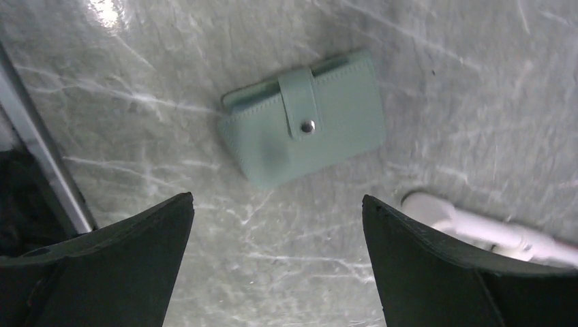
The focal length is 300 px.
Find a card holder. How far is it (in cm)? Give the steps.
Location: (304, 122)
Edges: (228, 148), (379, 94)
Apparent span = √((379 - 228)² + (148 - 94)²) = 160 px
Actual span ≈ 10.6 cm
Distance = focal length · actual span / apparent span = 300 · 10.6 / 160 = 19.9 cm
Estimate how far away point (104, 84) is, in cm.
18.2
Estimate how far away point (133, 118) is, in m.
0.197
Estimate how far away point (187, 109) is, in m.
0.201
